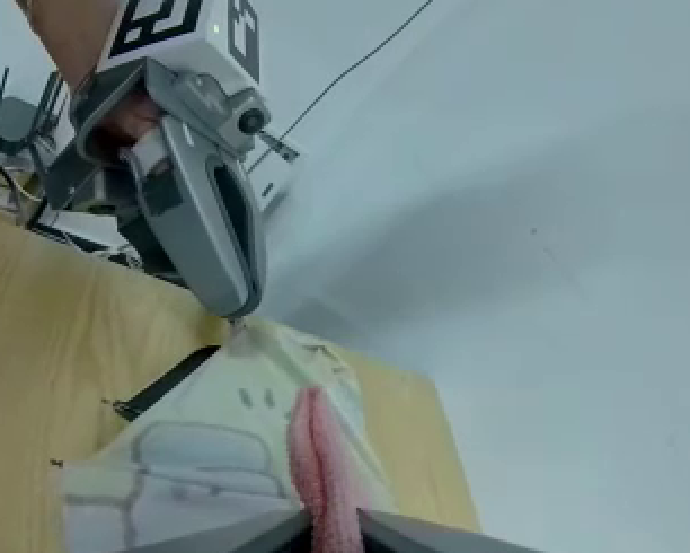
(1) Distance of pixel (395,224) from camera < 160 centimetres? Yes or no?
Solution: yes
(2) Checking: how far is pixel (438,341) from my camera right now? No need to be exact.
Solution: about 53 centimetres
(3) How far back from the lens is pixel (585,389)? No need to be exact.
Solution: about 34 centimetres
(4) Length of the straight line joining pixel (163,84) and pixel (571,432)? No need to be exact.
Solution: about 48 centimetres
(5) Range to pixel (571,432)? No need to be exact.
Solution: about 33 centimetres
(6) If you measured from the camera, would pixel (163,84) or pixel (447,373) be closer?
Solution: pixel (163,84)
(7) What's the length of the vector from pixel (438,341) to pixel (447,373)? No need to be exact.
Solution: about 6 centimetres
